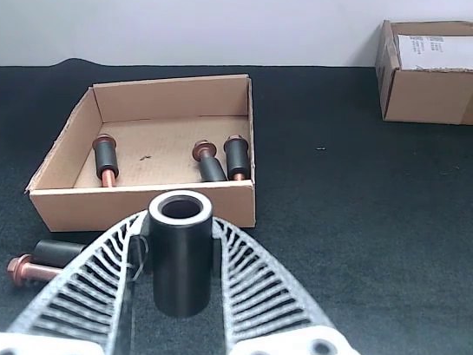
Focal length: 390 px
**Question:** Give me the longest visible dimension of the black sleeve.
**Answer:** 4.1 centimeters

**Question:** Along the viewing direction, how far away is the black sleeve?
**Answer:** 11.7 centimeters

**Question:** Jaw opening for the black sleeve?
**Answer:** 2.0 centimeters

